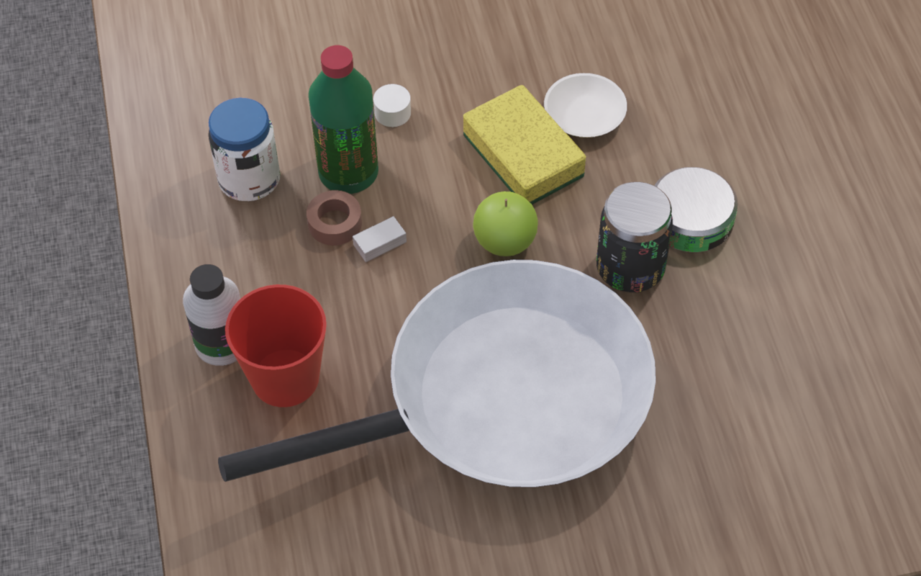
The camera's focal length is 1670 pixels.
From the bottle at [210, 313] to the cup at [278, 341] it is 0.09 m.
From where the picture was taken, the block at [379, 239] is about 1.64 m away.
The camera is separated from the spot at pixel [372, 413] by 1.55 m.
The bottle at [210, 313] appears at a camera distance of 1.51 m.
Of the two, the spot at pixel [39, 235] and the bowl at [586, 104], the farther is the spot at pixel [39, 235].
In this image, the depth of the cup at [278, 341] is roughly 1.57 m.
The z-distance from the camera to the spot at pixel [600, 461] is 1.47 m.
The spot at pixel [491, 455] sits 1.52 m from the camera.
